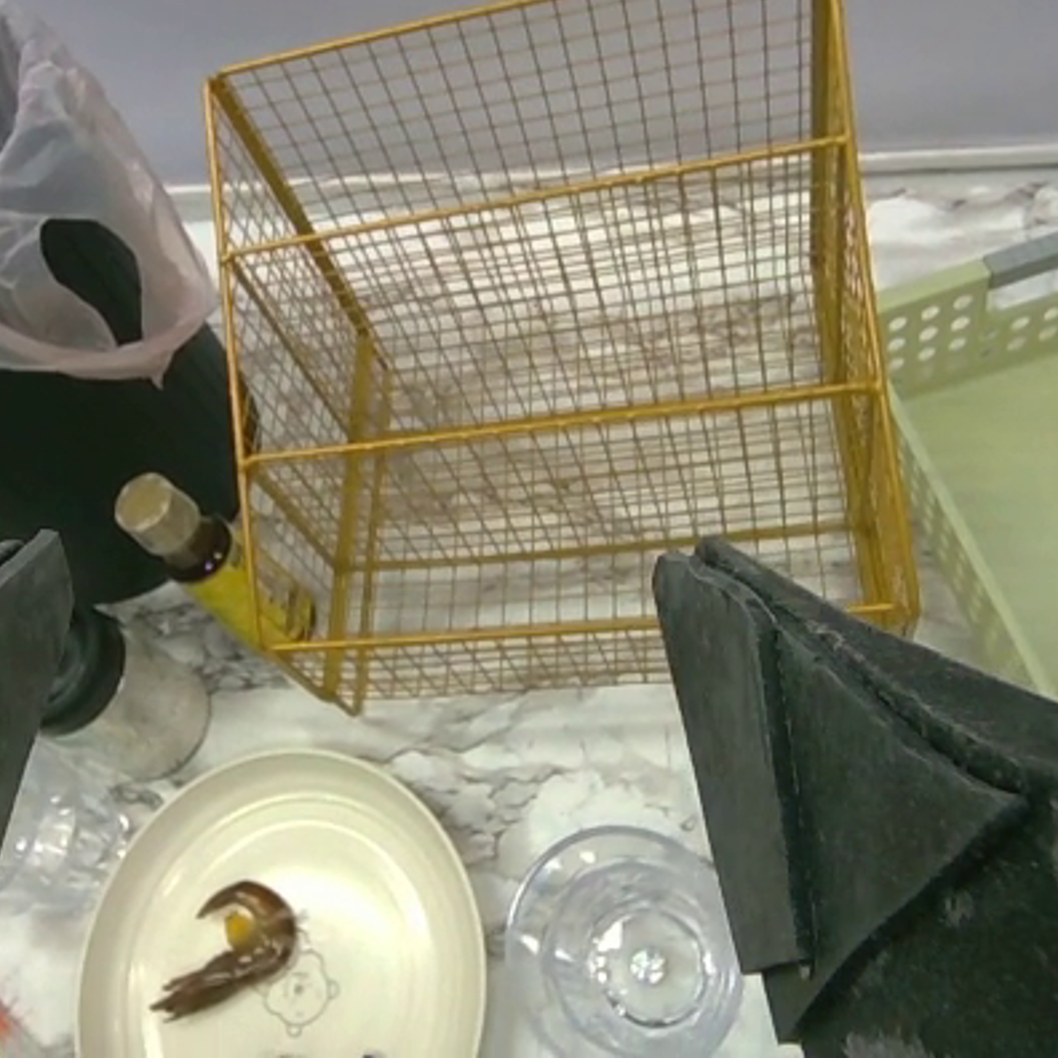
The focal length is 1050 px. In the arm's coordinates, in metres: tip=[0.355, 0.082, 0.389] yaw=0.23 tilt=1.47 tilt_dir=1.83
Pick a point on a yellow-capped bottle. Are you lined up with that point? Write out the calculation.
Yellow-capped bottle: at (199, 549)
Going straight down, the gripper lands at: (666, 936)
Gap right in the image ~ -0.175 m
Gap up in the image ~ 0.154 m
Image right, in the arm's axes = (cos(yaw), sin(yaw)) = (cos(0.23), sin(0.23)) = (0.974, 0.228)
Image up, in the arm's axes = (-sin(yaw), cos(yaw)) = (-0.228, 0.974)
Move = gap right * image right + gap up * image up = -0.175 * (0.974, 0.228) + 0.154 * (-0.228, 0.974) = (-0.206, 0.110) m
Target = tip + move = (0.355, 0.082) + (-0.206, 0.110) = (0.149, 0.192) m
Distance to move = sqrt((-0.206)**2 + 0.110**2) = 0.234 m
Lined up (within 0.02 m)? 0.234 >= 0.02, so no
